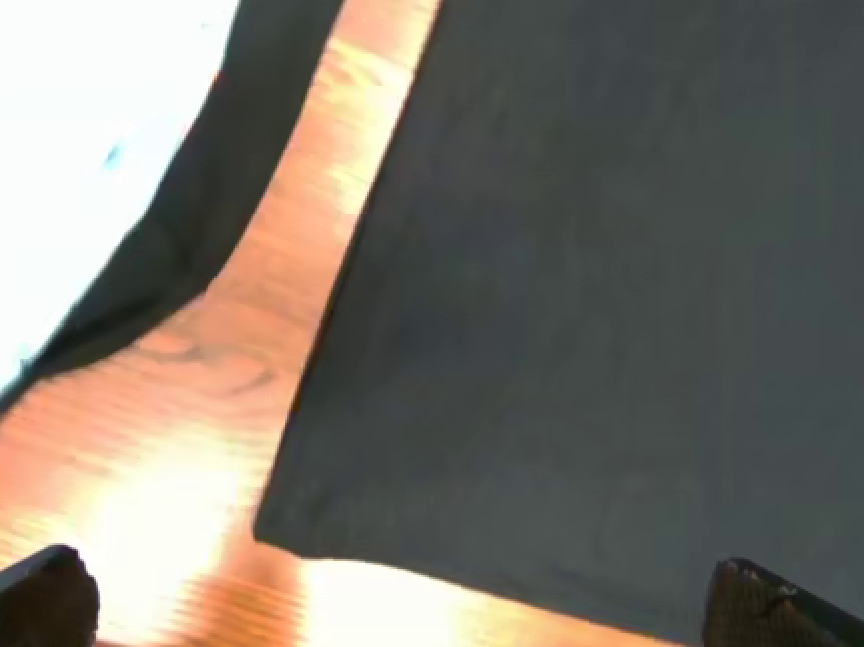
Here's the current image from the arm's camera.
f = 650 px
- required lateral move for the black garment at (674, 363): right
- the black garment at (674, 363) forward separation from fingertips along the approach axis: 24.9 centimeters
